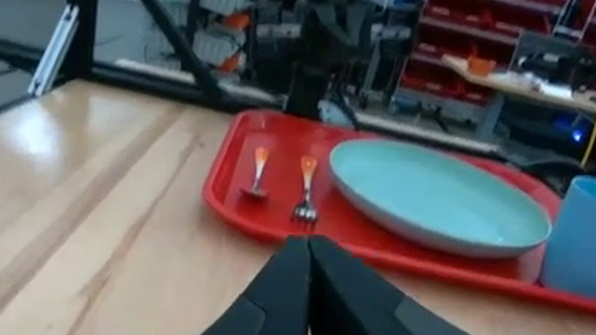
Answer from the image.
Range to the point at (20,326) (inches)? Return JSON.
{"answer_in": 11}
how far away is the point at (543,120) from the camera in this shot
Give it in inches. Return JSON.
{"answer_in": 129}
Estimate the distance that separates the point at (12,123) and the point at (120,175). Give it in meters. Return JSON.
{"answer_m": 0.16}
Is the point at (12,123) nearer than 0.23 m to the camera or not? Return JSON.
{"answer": false}
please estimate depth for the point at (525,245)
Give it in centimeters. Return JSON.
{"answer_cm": 47}
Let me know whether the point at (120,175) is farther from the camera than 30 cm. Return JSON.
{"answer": true}
